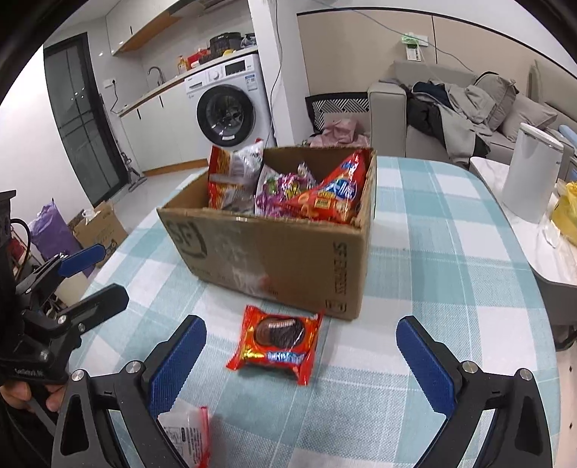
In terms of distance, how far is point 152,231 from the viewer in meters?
0.433

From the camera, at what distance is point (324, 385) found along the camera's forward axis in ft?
0.546

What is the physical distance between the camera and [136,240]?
418 mm

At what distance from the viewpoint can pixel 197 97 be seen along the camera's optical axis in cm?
156.4

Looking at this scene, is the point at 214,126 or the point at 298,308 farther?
the point at 214,126

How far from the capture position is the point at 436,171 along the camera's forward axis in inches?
16.19

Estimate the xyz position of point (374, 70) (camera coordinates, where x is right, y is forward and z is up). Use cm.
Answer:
(69.6, 152.1, 142.6)

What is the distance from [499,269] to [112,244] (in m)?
1.882

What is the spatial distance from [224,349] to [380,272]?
19.2 centimetres

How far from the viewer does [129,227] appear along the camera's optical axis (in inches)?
66.14

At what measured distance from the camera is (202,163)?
214.0 cm

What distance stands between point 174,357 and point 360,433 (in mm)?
159

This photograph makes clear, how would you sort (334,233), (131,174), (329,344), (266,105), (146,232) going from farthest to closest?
(131,174)
(266,105)
(146,232)
(329,344)
(334,233)

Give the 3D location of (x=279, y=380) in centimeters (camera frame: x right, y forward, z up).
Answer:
(-0.9, 17.7, -12.9)

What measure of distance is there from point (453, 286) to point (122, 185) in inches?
126.29

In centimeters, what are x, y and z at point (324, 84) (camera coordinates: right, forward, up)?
(30.0, 177.5, 136.9)

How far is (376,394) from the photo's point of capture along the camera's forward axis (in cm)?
14.9

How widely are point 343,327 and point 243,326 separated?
9.7 cm

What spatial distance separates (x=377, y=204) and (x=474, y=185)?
0.796 ft

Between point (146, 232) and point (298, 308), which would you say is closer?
point (298, 308)

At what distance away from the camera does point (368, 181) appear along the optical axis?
0.192 metres

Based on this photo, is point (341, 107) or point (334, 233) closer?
point (334, 233)

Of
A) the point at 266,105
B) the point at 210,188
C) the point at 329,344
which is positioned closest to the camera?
the point at 329,344
